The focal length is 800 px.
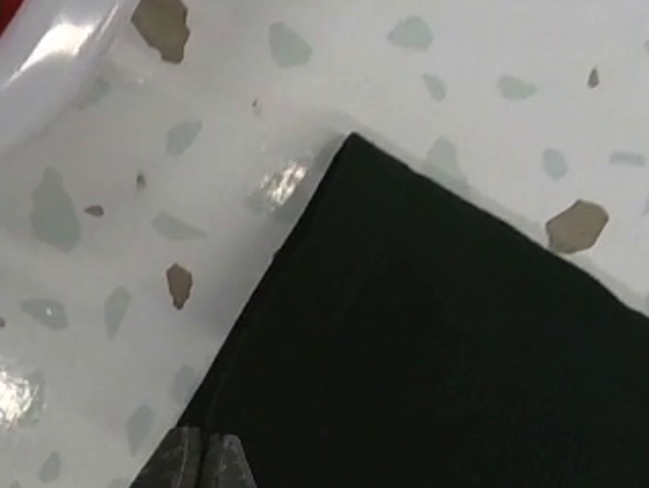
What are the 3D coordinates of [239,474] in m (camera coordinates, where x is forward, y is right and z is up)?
(0.115, -0.013, -0.034)

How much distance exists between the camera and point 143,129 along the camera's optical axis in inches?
8.60

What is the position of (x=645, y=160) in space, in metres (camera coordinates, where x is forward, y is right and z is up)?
(0.243, 0.092, 0.024)

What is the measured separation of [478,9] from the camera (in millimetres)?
231

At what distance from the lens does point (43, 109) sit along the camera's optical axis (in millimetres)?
114

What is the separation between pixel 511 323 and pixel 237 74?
0.106 m

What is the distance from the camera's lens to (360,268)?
230 millimetres

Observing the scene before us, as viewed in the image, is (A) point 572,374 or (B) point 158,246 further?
(A) point 572,374

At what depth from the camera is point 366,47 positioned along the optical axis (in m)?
0.227

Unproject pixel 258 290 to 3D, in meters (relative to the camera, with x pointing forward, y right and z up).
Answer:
(0.226, -0.019, -0.014)

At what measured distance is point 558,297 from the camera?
9.45 inches

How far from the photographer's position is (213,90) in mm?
221

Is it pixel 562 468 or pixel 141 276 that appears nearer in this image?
pixel 141 276

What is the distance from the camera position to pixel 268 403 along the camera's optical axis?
8.99 inches

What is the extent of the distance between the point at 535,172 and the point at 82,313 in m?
0.136

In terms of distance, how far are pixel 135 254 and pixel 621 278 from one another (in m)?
0.143

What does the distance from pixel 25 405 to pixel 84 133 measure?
79mm

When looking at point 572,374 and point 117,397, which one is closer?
point 117,397

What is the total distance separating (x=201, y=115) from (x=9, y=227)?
6.1cm

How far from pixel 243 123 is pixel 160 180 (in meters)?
0.028

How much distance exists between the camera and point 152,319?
22.2 cm
